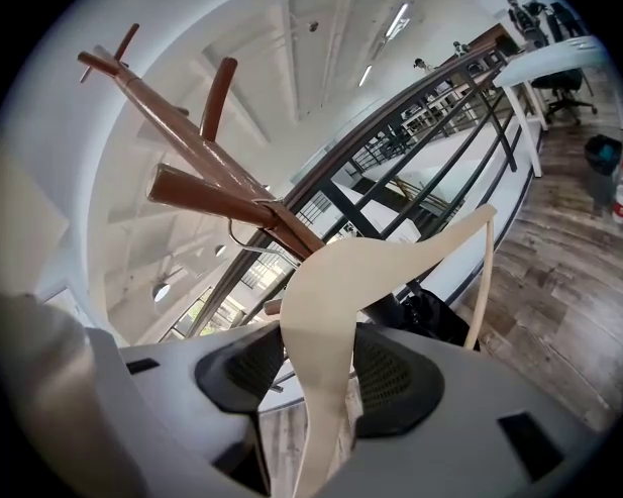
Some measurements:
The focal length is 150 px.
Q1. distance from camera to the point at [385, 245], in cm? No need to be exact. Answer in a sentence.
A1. From where the picture was taken, the point at [385, 245] is about 9 centimeters away.

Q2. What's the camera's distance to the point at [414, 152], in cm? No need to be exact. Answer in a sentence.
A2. From the lens, the point at [414, 152] is about 50 centimeters away.

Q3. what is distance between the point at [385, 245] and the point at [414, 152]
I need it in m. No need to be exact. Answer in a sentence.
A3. distance from the point at [385, 245] to the point at [414, 152] is roughly 0.69 meters

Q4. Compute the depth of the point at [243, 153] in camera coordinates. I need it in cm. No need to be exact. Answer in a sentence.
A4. Relative to the camera, the point at [243, 153] sits at a depth of 443 centimeters.

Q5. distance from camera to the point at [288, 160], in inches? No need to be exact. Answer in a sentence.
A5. The depth of the point at [288, 160] is 211 inches.

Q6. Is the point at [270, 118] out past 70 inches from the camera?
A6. Yes.

